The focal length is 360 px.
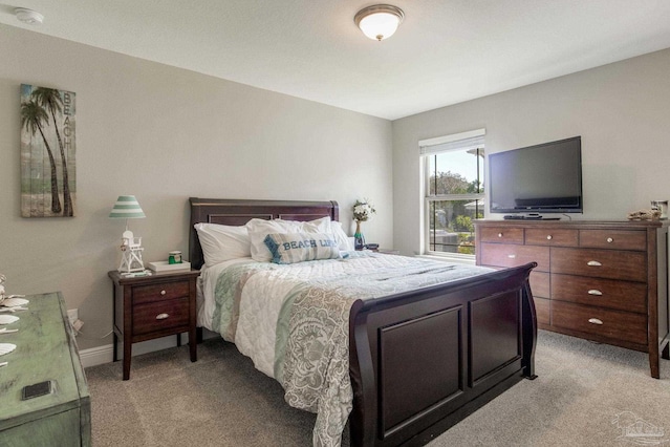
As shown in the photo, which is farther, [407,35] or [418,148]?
[418,148]

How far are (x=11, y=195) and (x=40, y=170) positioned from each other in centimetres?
25

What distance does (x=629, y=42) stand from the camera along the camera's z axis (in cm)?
276

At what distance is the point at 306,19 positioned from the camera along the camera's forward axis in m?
2.41

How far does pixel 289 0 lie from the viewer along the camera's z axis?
2.20 meters

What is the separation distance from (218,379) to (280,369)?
2.90 ft

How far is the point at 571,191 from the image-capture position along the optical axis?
313 cm

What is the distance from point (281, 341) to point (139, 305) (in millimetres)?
1300

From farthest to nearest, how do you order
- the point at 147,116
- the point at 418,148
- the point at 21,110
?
the point at 418,148 → the point at 147,116 → the point at 21,110

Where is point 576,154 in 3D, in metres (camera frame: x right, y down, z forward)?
(2.06, -0.59, 3.08)

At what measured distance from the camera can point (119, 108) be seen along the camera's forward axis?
2917 mm

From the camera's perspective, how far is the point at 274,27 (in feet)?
8.26

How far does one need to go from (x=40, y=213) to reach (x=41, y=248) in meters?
0.25

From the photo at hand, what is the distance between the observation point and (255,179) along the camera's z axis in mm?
3721

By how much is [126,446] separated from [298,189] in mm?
2780

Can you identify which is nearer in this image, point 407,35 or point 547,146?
point 407,35

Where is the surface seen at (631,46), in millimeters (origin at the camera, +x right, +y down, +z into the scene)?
(2333, -1389, 2832)

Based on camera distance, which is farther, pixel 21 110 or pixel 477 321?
pixel 21 110

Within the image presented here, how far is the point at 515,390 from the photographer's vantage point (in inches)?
91.7

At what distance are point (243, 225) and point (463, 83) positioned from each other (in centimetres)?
261

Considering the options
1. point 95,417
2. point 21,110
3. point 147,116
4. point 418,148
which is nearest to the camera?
point 95,417

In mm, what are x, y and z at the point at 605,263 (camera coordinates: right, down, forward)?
(2046, 306, 2728)

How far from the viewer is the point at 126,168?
9.71 ft
